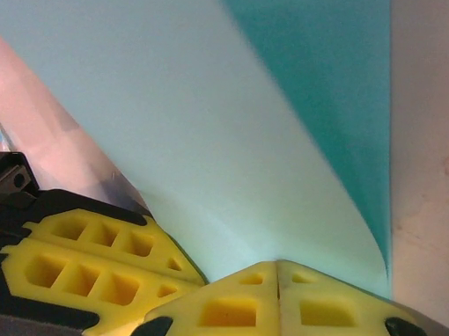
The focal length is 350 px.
From the wrist cam's point of view, where is the sheet at (171, 120) relative to the gripper's aim, horizontally and vertically?
To face the sheet at (171, 120) head-on, the hand should translate 32mm left and 36mm up.
How far must the end effector move forward until its tips are level with the sheet at (171, 120)?
Along where the gripper points, the separation between its tips and the sheet at (171, 120) is 27mm.
How big is the gap between the gripper tips and the darker underside at (339, 77)?
Straight-line range from the fingertips to the darker underside at (339, 77): 59mm.
